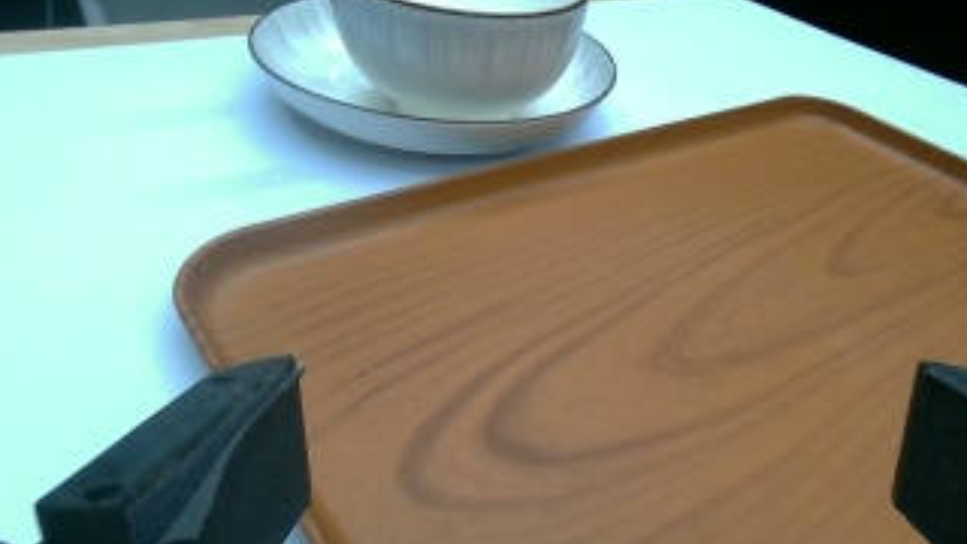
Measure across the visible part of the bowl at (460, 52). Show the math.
Real size ≈ 9.6 cm
Opposite edges: (349, 54), (572, 54)
Size in pixels = 572 − 349 = 223 px
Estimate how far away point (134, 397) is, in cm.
18.5
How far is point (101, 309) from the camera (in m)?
0.209
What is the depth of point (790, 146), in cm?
36.1
